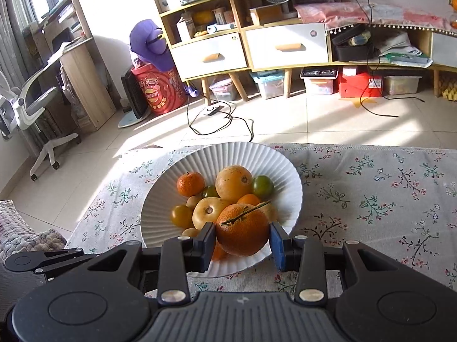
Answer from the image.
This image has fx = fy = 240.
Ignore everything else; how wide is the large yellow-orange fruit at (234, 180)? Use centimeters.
Around 4.7 centimetres across.

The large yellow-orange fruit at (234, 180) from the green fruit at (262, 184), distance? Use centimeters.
~3.3 centimetres

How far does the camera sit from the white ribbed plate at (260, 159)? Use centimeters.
The white ribbed plate at (260, 159) sits about 32.2 centimetres away.

